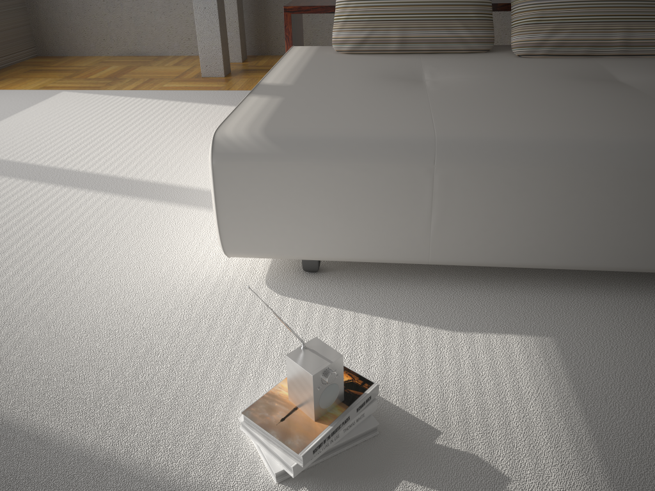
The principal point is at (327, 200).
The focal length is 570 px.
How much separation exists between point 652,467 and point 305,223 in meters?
1.07

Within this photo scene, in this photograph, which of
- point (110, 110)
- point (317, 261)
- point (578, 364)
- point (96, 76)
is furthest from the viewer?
point (96, 76)

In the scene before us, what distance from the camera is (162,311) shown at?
1.78 metres

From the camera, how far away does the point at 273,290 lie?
1.86 meters

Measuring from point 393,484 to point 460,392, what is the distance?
324 millimetres

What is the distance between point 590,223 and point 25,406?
1618mm

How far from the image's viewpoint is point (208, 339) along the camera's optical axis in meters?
1.64

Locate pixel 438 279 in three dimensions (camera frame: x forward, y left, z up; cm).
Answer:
(190, -37, -26)

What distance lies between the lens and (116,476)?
1231 mm

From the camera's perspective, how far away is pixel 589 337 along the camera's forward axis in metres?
1.61

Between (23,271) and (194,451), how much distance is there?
1.11 meters

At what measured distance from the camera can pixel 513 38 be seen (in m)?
2.64

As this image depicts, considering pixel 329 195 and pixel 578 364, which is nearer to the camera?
pixel 578 364

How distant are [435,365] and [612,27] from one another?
185 cm

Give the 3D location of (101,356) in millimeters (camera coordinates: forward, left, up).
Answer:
(1588, 635, -439)

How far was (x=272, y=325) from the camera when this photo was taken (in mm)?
1697

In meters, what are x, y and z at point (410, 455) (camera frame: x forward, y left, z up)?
(1.26, -0.19, -0.57)

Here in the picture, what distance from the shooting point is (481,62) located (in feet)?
8.38

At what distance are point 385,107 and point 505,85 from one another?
55 cm

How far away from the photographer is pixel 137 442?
4.31ft

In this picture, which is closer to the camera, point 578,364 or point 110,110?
point 578,364

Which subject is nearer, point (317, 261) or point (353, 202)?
point (353, 202)

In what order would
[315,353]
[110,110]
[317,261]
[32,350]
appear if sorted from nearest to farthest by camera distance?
[315,353], [32,350], [317,261], [110,110]
